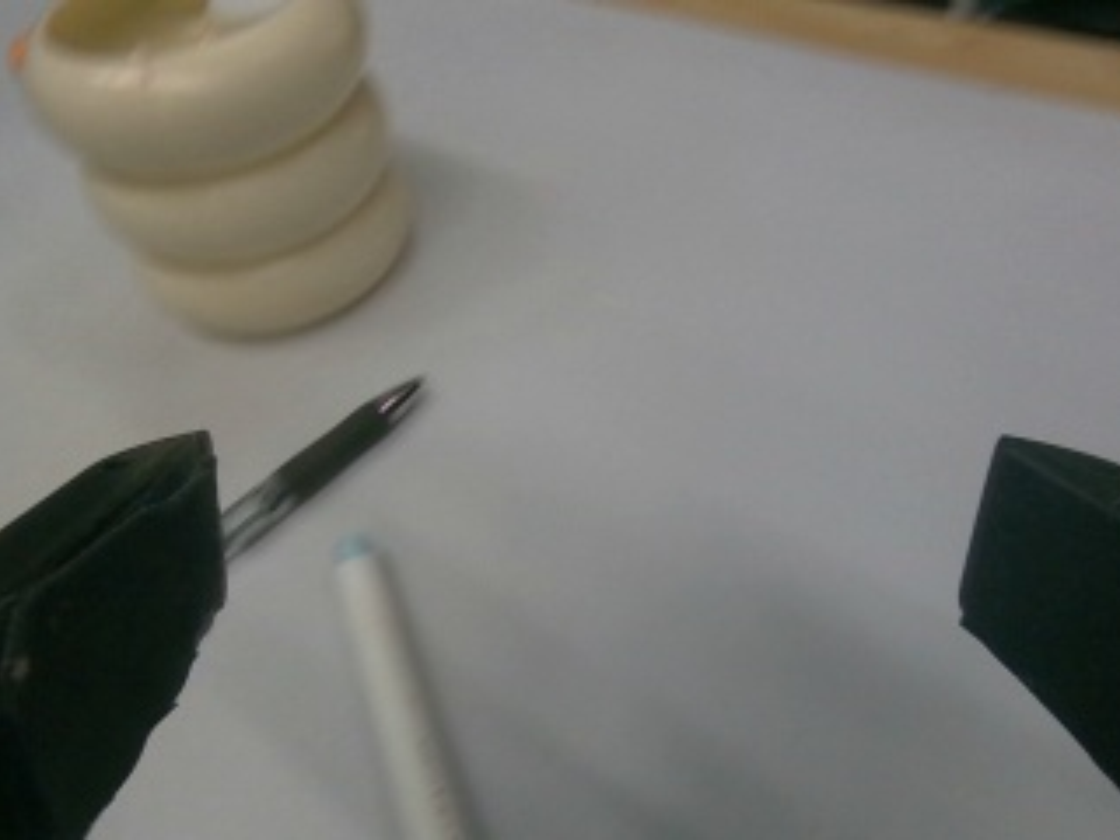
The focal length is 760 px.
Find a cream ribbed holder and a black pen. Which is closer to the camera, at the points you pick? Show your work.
Cream ribbed holder: pixel (211, 110), depth ≈ 20.3 cm
Black pen: pixel (362, 428), depth ≈ 23.2 cm
Compare the depths: 20.3 < 23.2
Closer to the camera: cream ribbed holder
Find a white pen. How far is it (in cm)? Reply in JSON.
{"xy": [418, 771], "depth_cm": 16.6}
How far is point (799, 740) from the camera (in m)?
0.172
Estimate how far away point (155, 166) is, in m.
0.211
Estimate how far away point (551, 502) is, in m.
0.218
